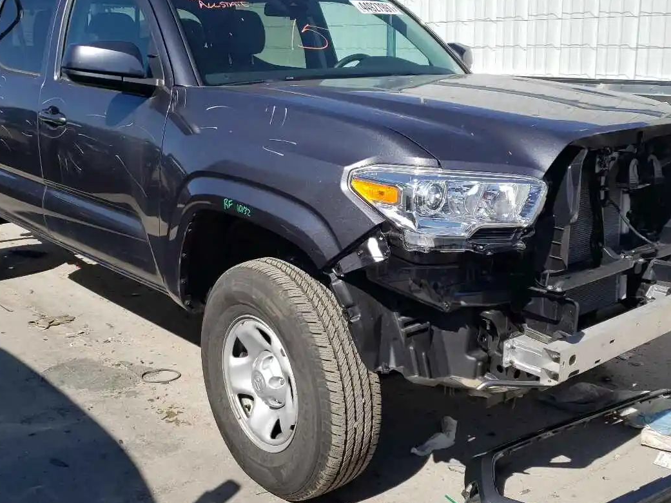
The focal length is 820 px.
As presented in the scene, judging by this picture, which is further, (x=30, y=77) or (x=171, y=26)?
(x=30, y=77)

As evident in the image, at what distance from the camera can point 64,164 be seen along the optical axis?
4.23 meters

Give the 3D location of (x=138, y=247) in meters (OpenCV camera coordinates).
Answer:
(-0.91, -0.02, 3.81)

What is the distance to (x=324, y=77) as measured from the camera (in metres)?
3.72

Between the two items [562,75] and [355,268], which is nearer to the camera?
[355,268]

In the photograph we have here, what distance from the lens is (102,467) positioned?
3461mm

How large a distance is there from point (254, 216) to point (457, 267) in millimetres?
815

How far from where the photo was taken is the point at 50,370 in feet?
14.6

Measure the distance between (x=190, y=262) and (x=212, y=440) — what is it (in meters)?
0.82

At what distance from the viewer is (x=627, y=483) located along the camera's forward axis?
333cm

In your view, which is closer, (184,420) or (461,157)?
(461,157)

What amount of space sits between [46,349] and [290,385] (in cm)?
226

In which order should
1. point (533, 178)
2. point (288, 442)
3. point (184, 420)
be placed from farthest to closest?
point (184, 420) → point (288, 442) → point (533, 178)

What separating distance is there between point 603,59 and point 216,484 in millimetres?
5153

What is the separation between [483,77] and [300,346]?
186cm

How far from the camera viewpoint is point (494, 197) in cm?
257

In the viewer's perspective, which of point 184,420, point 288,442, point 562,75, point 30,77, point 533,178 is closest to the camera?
point 533,178

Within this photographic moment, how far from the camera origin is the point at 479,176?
8.46ft

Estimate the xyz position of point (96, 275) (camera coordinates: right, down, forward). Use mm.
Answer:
(-1806, 177, 6229)

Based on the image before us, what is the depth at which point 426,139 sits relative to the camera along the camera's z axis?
2671 mm

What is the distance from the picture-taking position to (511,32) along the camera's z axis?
750cm

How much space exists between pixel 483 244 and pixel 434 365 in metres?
0.46

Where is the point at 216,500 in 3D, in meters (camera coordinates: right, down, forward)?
(-0.46, 0.97, 3.22)
